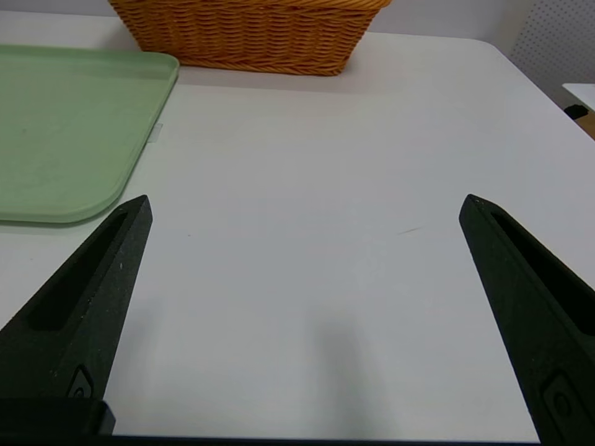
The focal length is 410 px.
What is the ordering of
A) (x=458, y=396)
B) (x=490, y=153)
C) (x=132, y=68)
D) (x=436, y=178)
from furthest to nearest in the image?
(x=132, y=68)
(x=490, y=153)
(x=436, y=178)
(x=458, y=396)

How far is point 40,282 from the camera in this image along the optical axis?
205 mm

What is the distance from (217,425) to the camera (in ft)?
0.530

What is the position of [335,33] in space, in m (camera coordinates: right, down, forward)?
(0.037, -0.190, 0.409)

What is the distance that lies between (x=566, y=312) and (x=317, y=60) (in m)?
0.400

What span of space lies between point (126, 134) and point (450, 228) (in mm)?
258

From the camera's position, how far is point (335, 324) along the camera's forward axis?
0.206 metres

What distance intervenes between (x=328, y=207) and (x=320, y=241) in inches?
1.41

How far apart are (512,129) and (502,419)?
306 mm

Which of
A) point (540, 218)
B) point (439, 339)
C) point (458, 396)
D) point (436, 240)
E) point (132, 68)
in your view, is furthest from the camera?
point (132, 68)

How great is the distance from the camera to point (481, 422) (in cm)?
17.5

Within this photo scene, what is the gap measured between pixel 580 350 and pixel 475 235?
0.162ft

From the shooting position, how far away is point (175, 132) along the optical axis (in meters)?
0.335

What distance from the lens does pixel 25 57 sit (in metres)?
0.420

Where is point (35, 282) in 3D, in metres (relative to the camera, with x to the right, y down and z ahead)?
(-0.140, 0.032, 0.205)

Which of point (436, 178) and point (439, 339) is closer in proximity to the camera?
point (439, 339)

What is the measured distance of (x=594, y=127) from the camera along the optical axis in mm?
989

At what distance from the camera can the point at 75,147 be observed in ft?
0.986

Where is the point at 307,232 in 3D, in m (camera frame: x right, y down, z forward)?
(0.006, 0.006, 0.257)

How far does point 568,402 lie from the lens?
0.266ft

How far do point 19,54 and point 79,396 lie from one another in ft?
1.594

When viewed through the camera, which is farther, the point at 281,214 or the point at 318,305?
the point at 281,214

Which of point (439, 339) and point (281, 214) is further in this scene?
point (281, 214)
